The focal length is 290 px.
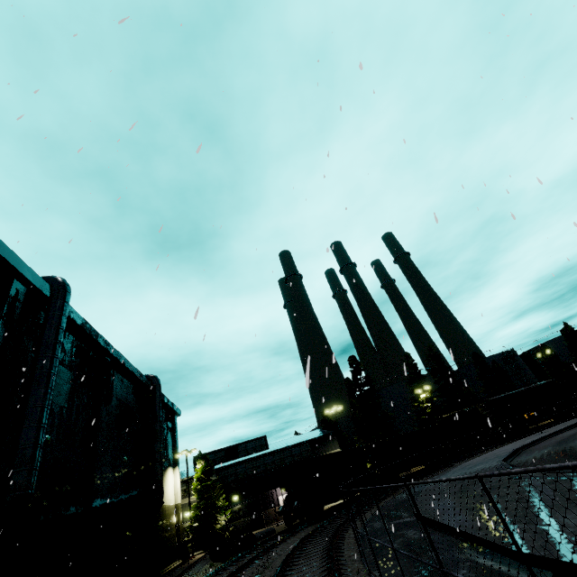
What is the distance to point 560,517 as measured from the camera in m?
7.43

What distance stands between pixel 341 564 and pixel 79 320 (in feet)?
65.0

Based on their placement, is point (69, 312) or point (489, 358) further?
point (489, 358)

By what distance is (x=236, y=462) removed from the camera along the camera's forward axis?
3903 cm

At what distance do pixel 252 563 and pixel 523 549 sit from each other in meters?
14.0

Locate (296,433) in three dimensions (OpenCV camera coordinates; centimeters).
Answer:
(173, 3266, 6512)

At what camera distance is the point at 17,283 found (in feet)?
49.4

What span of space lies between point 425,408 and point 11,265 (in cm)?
5166

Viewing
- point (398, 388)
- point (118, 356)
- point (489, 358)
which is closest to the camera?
point (118, 356)

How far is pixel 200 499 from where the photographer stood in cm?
3275

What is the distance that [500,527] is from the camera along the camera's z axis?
809 centimetres

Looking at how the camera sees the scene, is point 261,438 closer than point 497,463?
No

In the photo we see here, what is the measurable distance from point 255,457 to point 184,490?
9.68m

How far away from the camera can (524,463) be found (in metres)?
18.8

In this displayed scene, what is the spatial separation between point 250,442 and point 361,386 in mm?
21048

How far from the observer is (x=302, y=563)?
11.8 m

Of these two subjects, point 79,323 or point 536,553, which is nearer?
point 536,553

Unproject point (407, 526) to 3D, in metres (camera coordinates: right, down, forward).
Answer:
(5.17, 10.39, 12.57)

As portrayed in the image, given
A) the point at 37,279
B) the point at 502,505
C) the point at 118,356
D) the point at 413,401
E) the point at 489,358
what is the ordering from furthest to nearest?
the point at 489,358 → the point at 413,401 → the point at 118,356 → the point at 37,279 → the point at 502,505

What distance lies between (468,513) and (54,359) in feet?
63.4

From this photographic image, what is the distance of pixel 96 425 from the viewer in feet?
65.5

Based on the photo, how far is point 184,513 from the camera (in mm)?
35781

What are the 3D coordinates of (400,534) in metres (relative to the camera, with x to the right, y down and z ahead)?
(4.55, 9.96, 11.70)
